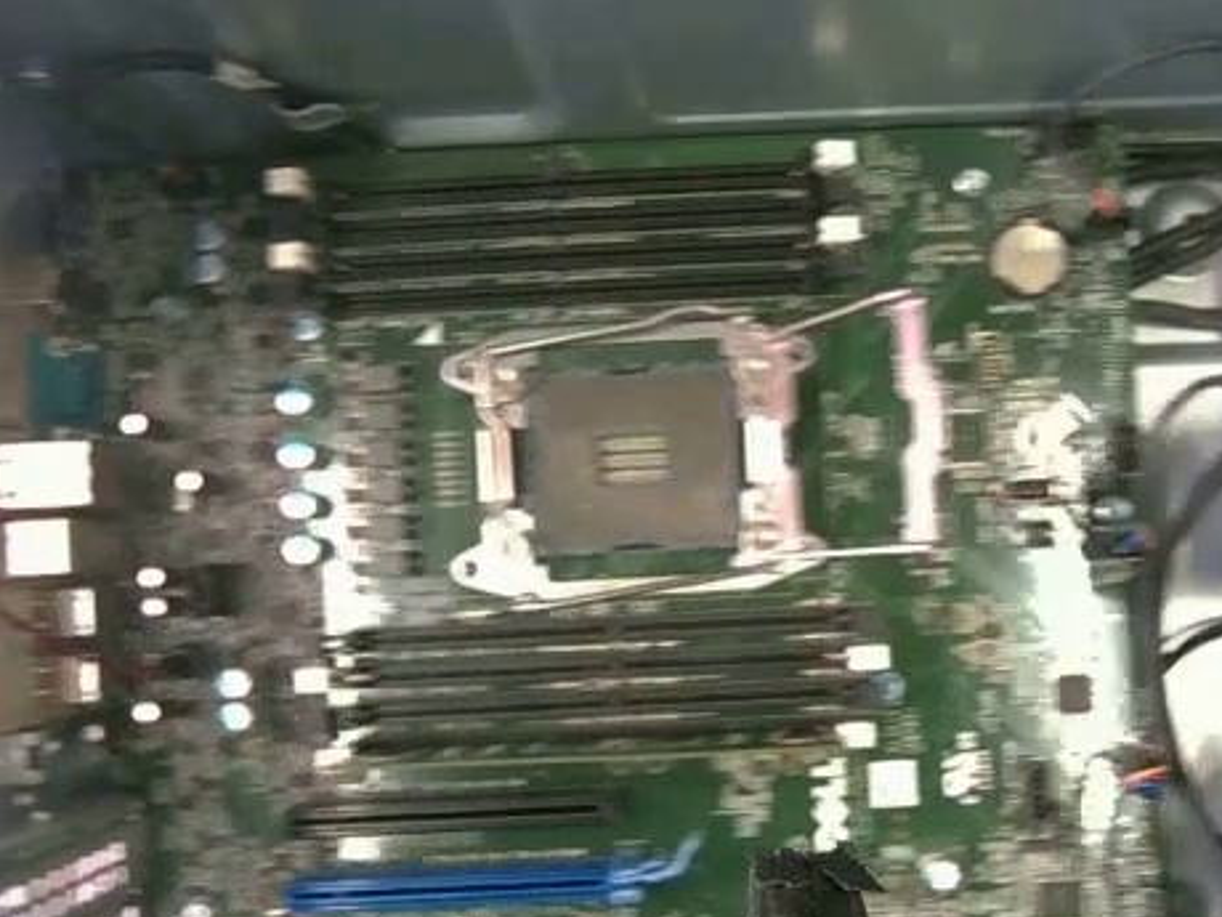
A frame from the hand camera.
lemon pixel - no lemon in view
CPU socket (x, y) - x=622, y=461
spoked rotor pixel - no spoked rotor visible
